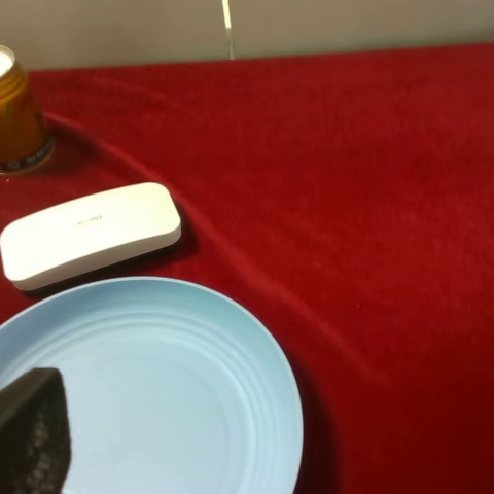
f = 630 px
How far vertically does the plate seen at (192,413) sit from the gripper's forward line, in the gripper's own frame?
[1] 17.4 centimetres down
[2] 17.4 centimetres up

[1] 17.4 centimetres down

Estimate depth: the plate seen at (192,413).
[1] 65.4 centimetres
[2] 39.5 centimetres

[2] 39.5 centimetres

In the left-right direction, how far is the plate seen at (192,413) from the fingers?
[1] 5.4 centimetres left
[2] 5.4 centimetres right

[1] 5.4 centimetres left

